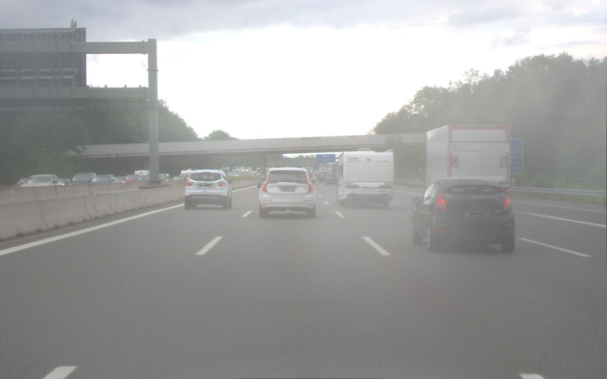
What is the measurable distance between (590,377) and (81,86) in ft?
208

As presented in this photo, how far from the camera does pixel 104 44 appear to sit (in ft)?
225

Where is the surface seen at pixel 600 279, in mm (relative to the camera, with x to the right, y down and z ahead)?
(4431, 1376, 16040)

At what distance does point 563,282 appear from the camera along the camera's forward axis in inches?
597

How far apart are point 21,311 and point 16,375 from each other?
3886 millimetres

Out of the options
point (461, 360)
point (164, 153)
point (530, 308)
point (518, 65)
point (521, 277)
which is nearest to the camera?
point (461, 360)

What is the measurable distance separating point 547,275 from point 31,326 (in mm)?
8722

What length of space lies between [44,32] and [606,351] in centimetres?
6455

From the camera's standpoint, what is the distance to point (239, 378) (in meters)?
8.07

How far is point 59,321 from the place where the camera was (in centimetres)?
1082

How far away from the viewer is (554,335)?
1039 cm

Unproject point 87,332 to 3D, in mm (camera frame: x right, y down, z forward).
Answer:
(-2048, 1391, 10354)

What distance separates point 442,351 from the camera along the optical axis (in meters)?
9.40

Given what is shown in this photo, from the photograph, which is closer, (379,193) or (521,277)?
(521,277)

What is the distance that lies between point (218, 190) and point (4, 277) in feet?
91.9

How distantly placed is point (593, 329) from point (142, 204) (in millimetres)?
34258

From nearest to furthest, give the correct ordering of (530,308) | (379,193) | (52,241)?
(530,308), (52,241), (379,193)

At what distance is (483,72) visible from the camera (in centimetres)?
4244

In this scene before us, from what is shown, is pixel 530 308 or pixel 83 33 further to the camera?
pixel 83 33

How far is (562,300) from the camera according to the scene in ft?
44.0

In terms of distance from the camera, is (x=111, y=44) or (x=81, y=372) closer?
(x=81, y=372)

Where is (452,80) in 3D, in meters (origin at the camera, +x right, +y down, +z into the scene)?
(5.88, -4.08, 42.24)

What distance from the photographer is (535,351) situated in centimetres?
936
